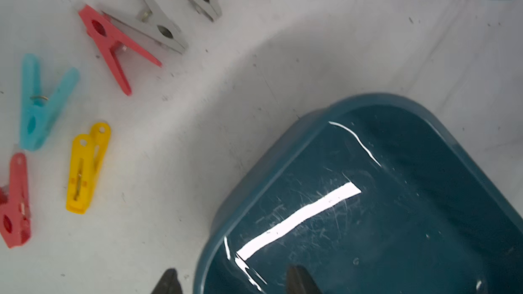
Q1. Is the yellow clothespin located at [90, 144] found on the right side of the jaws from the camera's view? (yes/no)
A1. no

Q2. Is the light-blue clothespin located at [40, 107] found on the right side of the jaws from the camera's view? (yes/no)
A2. no

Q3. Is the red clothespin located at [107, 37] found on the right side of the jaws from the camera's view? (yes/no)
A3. no

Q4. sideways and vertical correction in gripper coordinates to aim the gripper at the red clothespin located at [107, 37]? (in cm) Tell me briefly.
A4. Move 7.4 centimeters to the left and 5.1 centimeters up.

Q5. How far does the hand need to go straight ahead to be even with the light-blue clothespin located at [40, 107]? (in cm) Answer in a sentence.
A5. Along where the gripper points, the separation between its tips and the light-blue clothespin located at [40, 107] is 9.7 centimeters.

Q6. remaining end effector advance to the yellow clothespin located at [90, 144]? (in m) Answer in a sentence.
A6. The gripper's remaining advance to be level with the yellow clothespin located at [90, 144] is 0.090 meters.

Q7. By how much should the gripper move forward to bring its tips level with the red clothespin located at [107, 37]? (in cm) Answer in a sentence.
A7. Along where the gripper points, the separation between its tips and the red clothespin located at [107, 37] is 11.3 centimeters.

